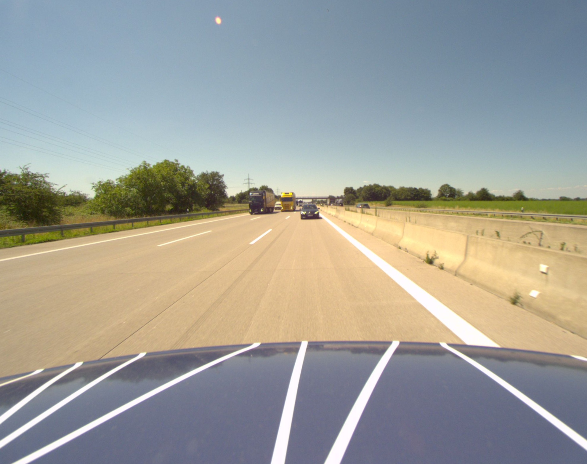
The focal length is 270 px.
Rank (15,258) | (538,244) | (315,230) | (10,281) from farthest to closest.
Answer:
(315,230)
(15,258)
(10,281)
(538,244)

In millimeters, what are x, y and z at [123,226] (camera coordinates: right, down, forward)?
(-14674, -549, 24015)

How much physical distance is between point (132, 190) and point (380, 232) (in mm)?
37437

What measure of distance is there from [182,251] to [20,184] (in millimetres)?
23900

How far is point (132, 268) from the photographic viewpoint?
7786 mm

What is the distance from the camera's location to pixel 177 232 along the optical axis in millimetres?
17634

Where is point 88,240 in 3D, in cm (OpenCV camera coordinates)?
(-1103, 39, 1512)

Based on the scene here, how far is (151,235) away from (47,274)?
9519 millimetres

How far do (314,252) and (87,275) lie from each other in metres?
6.29

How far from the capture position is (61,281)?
21.9ft

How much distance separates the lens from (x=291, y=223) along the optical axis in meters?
22.2

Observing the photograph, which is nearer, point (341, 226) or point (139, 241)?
point (139, 241)

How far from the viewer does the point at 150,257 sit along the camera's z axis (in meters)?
9.25

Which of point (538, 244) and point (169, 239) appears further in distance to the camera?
point (169, 239)

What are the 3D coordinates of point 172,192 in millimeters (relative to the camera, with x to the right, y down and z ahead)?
(-19779, -6581, 44842)

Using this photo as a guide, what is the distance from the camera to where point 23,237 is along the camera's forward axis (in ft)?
43.8

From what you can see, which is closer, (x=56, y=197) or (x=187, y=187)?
(x=56, y=197)

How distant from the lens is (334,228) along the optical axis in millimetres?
17162

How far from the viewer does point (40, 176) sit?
80.0 feet

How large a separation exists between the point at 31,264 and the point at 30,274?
176 cm

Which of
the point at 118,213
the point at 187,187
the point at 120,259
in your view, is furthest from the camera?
the point at 187,187

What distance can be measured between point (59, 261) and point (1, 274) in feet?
4.94

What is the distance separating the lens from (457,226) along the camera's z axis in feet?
30.9
